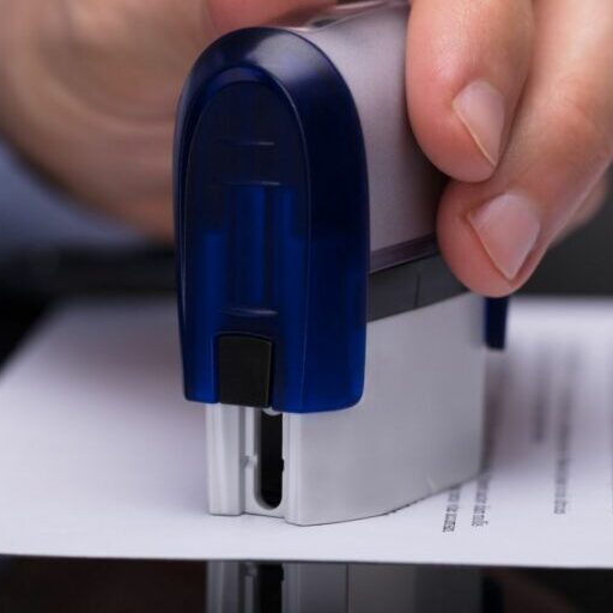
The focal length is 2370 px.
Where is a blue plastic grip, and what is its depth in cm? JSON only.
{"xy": [273, 219], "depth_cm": 33.9}
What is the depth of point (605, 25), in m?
0.381
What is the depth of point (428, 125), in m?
0.349
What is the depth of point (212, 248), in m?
0.343
